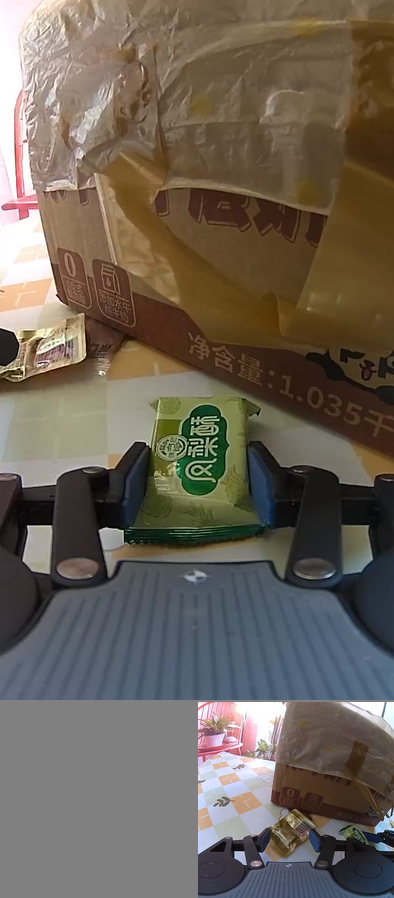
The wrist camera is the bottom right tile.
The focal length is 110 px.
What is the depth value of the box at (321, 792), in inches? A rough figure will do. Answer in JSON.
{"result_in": 8}
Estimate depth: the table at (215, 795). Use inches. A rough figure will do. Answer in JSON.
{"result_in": 8}
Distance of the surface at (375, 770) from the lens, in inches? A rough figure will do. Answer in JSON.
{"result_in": 6}
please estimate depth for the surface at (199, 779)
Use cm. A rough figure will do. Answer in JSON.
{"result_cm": 23}
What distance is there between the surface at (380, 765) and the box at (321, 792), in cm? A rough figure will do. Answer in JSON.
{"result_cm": 12}
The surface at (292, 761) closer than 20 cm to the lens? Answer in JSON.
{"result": true}
